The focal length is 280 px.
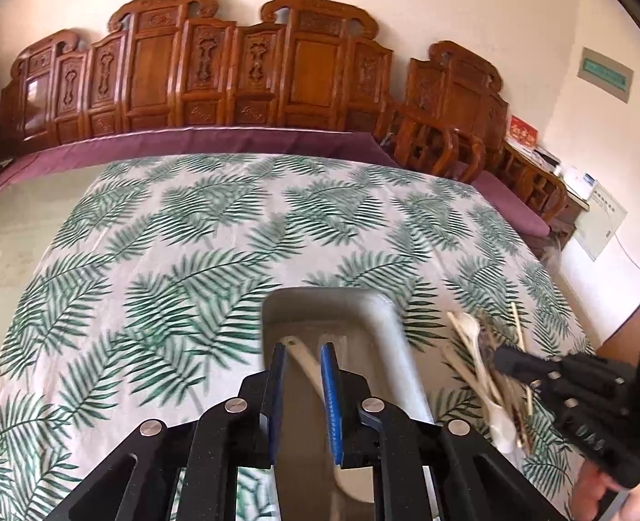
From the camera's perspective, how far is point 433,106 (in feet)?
3.888

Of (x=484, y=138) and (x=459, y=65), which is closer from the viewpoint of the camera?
(x=459, y=65)

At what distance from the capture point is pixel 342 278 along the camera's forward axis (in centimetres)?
34.4

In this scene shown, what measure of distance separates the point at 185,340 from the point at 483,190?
1.174m

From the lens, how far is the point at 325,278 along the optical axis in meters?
0.338

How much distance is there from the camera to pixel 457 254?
0.442 metres

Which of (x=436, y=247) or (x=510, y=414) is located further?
(x=436, y=247)

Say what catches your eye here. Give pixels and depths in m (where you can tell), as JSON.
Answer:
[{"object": "woven cloth", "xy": [178, 254], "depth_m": 0.320}, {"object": "bare tabletop", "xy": [9, 227]}, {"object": "matt grey tray", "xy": [390, 336], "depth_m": 0.249}, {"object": "carved chairs", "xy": [232, 85], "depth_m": 0.974}]

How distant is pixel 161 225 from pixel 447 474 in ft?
1.362

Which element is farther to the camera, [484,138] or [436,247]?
[484,138]

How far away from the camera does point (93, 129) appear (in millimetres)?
870

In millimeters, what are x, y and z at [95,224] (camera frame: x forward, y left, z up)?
(330, 346, 64)

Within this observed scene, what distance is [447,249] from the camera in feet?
1.460

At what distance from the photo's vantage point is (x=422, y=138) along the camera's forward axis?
86.7 centimetres

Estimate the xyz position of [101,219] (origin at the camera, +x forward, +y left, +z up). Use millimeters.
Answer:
(340, 341, 72)

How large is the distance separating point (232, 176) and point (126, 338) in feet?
1.148

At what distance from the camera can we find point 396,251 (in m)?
0.409

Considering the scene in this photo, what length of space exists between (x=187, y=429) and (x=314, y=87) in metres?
1.277
